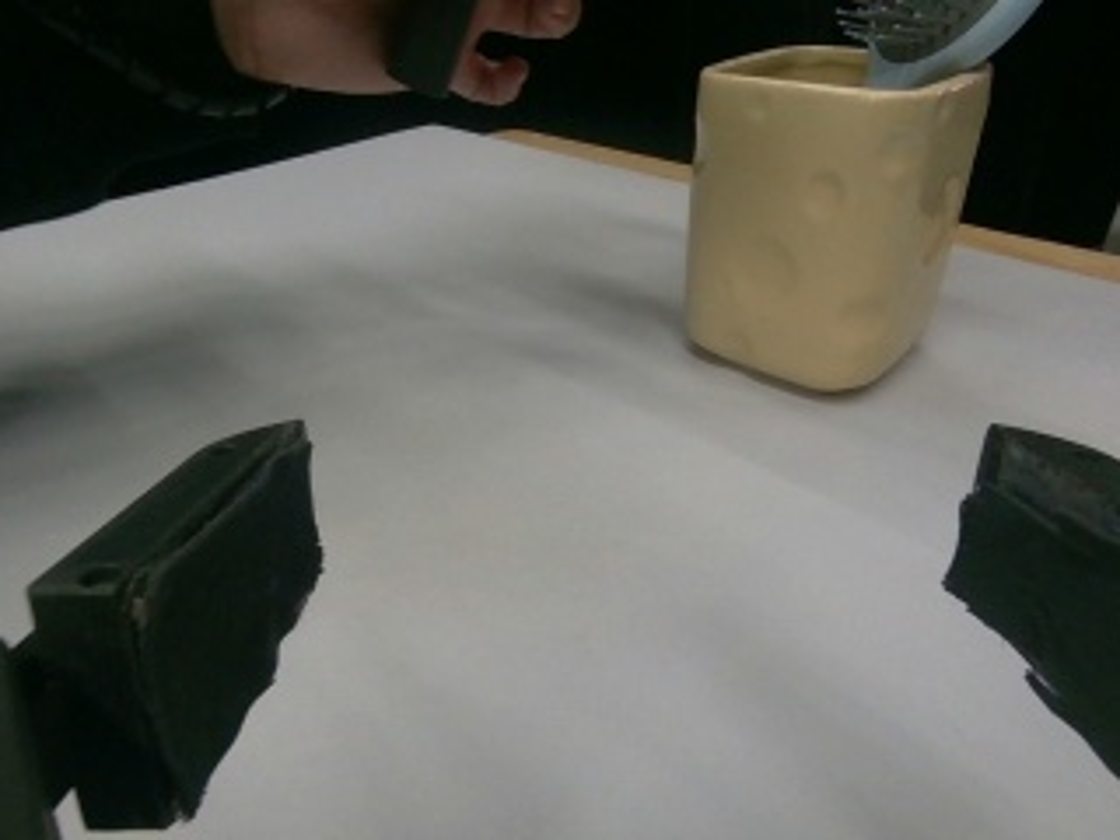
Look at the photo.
Question: Give me the width of the cup at (831, 211), please.
Answer: Just about 96 millimetres.

Question: How long is the cup at (831, 211) please?
Answer: Approximately 134 millimetres.

Question: How far back from the lens is the cup at (831, 211)?
Answer: Its depth is about 250 millimetres.

